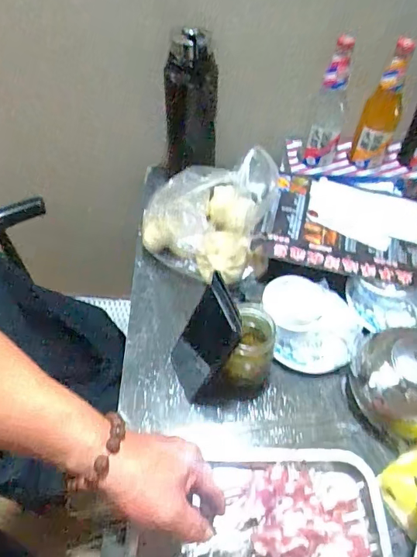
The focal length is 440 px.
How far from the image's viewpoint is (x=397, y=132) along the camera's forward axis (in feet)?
2.469

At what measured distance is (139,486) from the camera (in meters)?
0.355

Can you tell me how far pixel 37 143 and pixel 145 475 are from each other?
64.2 centimetres

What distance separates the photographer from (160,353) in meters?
0.619

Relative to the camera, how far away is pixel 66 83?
27.48 inches

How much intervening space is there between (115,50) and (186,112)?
14.5 cm

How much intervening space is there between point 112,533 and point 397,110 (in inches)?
28.68

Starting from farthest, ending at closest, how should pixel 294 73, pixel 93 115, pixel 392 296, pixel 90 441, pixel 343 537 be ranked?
1. pixel 294 73
2. pixel 93 115
3. pixel 392 296
4. pixel 343 537
5. pixel 90 441

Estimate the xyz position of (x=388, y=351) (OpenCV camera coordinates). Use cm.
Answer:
(22.7, 9.1, 55.6)

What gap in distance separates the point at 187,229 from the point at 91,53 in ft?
1.045

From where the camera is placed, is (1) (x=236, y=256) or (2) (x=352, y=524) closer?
(2) (x=352, y=524)

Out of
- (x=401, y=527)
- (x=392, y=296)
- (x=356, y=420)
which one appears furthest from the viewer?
(x=392, y=296)

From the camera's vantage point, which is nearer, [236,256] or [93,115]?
[236,256]

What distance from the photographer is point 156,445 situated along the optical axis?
383 millimetres

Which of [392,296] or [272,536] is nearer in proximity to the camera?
[272,536]

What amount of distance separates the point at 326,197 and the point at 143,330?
35.8 cm

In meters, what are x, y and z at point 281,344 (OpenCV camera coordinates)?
(0.102, 0.091, 0.616)

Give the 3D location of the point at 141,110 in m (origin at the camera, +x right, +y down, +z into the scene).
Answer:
(-0.112, -0.280, 0.738)

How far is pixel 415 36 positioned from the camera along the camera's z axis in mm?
645

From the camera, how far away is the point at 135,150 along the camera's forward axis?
32.14 inches

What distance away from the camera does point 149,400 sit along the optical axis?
23.00 inches

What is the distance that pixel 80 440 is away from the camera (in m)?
0.347

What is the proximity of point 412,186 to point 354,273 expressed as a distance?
28.4cm
